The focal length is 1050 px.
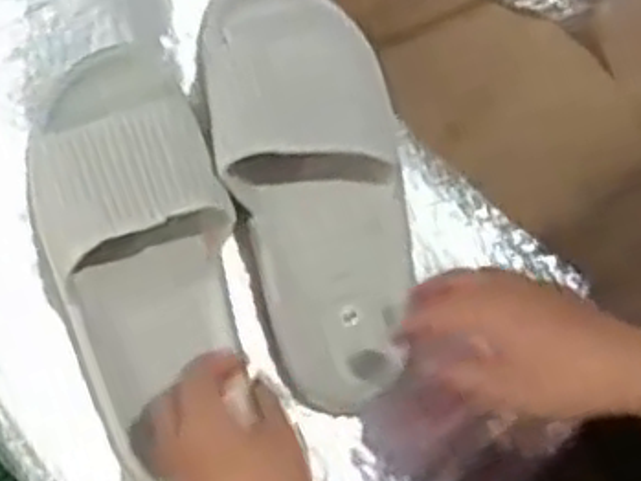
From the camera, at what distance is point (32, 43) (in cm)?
68.3

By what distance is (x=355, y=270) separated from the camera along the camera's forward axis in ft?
2.129

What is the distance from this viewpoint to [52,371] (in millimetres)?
646

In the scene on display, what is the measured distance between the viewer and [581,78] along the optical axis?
28.83 inches

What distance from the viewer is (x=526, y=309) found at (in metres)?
0.564

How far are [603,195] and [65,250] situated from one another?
1.202 ft

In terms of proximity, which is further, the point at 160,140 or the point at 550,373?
the point at 160,140

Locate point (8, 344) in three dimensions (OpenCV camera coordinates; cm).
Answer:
(-19.2, 6.3, 64.5)

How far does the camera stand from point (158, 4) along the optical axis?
27.61 inches

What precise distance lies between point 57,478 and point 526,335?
291mm

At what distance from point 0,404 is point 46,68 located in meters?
0.216

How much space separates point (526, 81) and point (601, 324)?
24.9cm

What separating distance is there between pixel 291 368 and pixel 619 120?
0.932 ft

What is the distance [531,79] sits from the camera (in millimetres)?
736

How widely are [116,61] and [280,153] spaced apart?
0.144 m

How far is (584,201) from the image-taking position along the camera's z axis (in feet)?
2.429

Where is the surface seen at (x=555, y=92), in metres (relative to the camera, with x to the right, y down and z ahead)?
(0.163, -0.103, 0.735)

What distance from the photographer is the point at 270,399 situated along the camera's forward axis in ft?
1.841

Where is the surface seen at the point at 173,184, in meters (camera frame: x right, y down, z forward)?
(-0.090, -0.034, 0.640)
